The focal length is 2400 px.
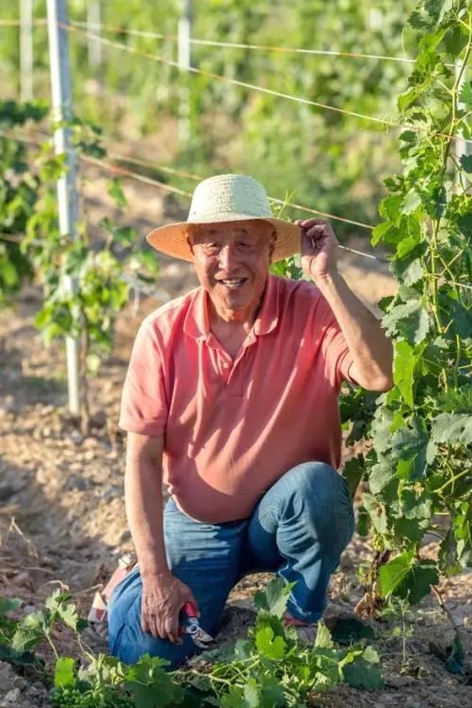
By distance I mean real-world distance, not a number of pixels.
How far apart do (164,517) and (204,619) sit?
0.30 metres

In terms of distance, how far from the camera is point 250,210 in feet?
19.7

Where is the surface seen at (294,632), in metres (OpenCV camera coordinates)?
(0.14, 0.66, 5.70)

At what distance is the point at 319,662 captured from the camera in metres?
5.52

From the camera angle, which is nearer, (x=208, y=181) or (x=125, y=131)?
(x=208, y=181)

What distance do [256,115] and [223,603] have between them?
39.3 ft

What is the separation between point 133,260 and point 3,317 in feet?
12.0

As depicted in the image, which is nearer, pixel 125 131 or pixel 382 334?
pixel 382 334

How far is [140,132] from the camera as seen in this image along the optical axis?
22682mm

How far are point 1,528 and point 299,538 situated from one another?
95.0 inches

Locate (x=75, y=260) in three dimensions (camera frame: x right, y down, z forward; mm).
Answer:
(-639, -373, 9572)

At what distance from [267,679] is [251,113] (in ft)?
44.0

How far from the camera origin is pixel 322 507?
6.11 metres

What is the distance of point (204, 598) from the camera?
6512mm

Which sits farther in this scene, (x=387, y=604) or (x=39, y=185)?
(x=39, y=185)

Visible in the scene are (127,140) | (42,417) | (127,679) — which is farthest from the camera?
(127,140)

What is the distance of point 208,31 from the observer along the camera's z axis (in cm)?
2116

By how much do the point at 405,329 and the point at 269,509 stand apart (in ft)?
2.61

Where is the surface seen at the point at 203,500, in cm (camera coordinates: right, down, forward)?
(-9, 39, 641)

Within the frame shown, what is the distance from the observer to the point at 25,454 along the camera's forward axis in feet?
31.1

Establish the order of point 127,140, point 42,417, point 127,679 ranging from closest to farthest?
point 127,679, point 42,417, point 127,140

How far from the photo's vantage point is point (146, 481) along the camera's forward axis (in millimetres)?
6312

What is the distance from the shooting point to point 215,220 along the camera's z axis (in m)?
5.95
